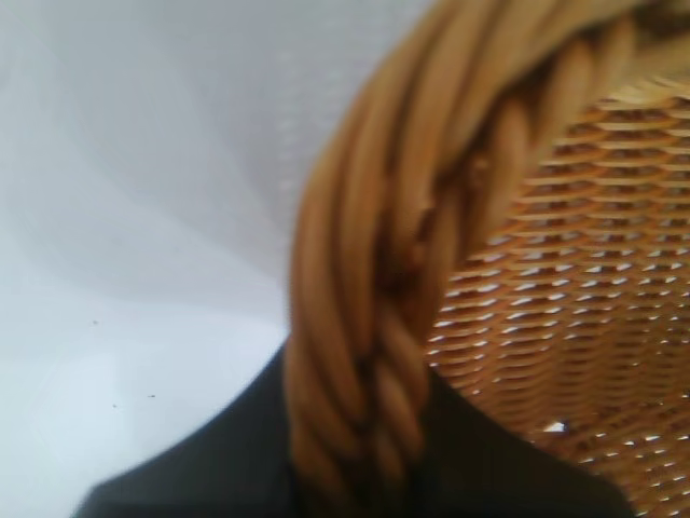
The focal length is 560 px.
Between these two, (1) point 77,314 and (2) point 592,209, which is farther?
(1) point 77,314

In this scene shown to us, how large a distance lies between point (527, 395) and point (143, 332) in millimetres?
137

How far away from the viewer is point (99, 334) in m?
0.197

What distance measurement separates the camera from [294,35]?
0.171 m

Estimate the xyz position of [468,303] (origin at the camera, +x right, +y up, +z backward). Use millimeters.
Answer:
(35, -18, -168)

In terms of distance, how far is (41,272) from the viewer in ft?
0.593

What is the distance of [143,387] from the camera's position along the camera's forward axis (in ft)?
0.698

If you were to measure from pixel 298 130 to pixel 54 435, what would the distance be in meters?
0.146

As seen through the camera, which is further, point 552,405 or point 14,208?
point 552,405

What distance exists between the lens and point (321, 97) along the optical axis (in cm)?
18.2

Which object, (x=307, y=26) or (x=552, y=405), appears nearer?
(x=307, y=26)

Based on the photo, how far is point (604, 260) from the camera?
174 millimetres

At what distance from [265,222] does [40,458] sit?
12.6 cm

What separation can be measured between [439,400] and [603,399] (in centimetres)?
14.6

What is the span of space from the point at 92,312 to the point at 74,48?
8.7 centimetres

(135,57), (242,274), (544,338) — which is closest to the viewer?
(135,57)

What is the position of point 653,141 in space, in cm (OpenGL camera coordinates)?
(8.5, 2.9, -15.9)

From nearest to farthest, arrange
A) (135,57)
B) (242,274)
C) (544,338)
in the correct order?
(135,57) < (544,338) < (242,274)

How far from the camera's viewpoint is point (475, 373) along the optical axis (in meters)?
0.182

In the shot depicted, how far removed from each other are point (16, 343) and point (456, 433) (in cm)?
17.1

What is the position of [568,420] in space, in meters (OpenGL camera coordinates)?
(0.079, -0.064, -0.203)

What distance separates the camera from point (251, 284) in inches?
8.10

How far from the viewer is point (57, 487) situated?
222 mm
